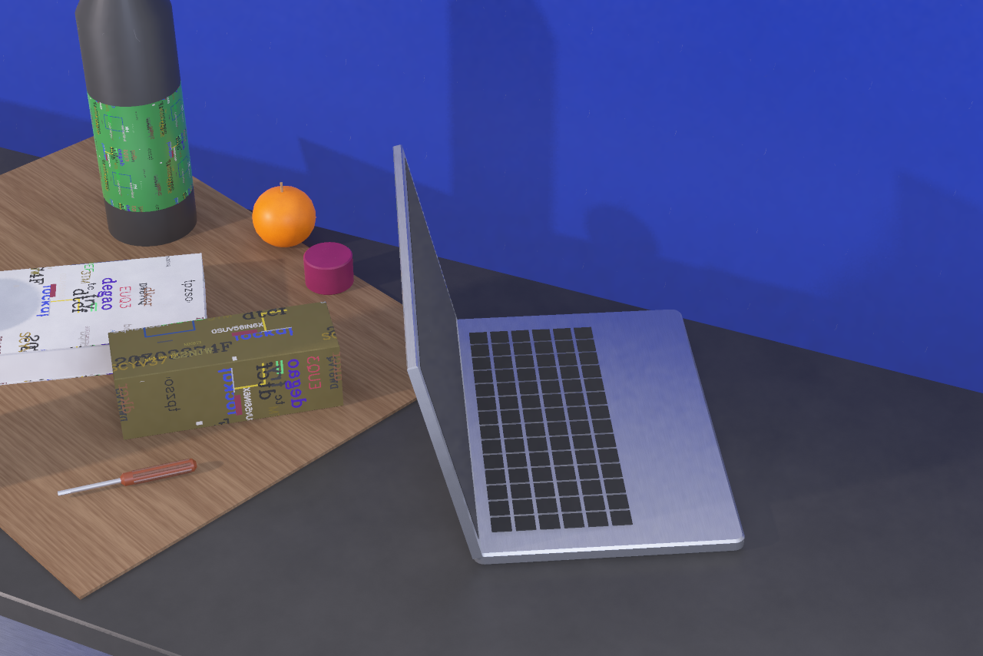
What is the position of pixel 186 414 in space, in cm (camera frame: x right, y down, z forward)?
(-25.7, 7.3, 146.3)

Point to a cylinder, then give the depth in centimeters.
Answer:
(329, 268), 161.6 centimeters

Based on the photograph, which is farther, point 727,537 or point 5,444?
point 5,444

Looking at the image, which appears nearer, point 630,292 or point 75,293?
point 75,293

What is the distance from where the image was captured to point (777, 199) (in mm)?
1841

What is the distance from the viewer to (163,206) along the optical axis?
5.514ft

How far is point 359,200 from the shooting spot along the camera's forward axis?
82.09 inches

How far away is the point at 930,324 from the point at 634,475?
0.573 meters

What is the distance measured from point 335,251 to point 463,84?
37.0 cm

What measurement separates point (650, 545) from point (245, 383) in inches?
14.55

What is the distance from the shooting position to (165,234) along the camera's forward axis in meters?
1.699

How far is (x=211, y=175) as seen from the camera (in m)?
2.163

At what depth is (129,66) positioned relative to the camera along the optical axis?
5.204 feet

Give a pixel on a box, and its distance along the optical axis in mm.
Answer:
(226,369), 1447 mm

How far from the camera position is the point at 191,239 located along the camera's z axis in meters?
1.712

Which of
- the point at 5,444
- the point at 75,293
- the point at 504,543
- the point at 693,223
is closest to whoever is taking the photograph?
the point at 504,543

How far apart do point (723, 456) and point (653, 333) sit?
0.164 meters

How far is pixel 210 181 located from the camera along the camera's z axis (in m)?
2.169

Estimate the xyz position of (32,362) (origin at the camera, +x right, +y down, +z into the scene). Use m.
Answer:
(-0.401, 0.030, 1.517)
